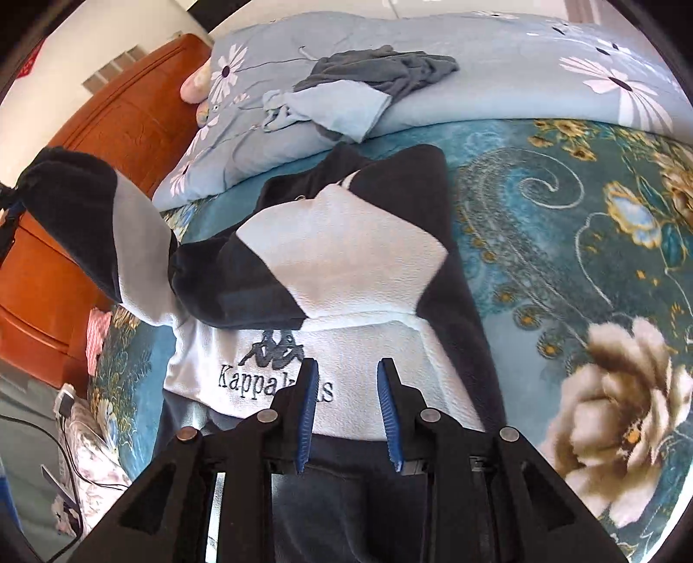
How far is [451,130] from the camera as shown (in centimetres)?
28.1

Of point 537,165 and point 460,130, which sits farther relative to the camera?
point 460,130

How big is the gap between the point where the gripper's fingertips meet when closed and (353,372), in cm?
7.3

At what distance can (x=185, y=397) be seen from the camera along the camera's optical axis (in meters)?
0.270

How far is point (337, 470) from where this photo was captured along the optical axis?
0.165 meters

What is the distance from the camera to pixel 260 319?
0.770ft

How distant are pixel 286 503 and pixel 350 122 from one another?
422 millimetres

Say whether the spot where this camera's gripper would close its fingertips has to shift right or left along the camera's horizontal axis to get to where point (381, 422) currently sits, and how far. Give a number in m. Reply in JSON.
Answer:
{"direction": "right", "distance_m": 0.024}

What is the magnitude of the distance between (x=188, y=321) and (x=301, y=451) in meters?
0.312

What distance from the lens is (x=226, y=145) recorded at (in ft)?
1.642

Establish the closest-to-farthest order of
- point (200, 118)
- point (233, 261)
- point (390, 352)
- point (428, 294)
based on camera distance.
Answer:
point (428, 294), point (390, 352), point (233, 261), point (200, 118)

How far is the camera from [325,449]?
0.581 ft

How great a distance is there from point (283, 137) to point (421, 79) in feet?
0.827

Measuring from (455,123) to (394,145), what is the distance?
0.096 metres

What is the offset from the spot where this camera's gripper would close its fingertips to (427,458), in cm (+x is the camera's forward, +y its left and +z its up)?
(-6.4, -2.3, -1.1)

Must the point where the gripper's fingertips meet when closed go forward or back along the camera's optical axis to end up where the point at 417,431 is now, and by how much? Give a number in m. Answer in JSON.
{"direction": "back", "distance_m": 0.054}

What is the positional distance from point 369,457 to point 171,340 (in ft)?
1.218

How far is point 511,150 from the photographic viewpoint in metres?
0.227

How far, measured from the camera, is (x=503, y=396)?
14.9cm

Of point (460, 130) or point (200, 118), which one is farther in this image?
point (200, 118)

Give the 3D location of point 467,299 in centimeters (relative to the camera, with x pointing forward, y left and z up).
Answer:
(16.7, -8.3, -0.2)

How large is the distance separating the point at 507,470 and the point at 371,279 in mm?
156

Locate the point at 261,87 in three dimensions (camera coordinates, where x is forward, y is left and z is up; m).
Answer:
(0.590, 0.255, 0.636)

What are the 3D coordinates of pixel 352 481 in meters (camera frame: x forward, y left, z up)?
(0.156, -0.005, -0.132)

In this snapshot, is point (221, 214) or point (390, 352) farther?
point (221, 214)

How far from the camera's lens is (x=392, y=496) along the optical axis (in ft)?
0.464

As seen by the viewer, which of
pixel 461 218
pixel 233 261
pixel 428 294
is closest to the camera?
pixel 428 294
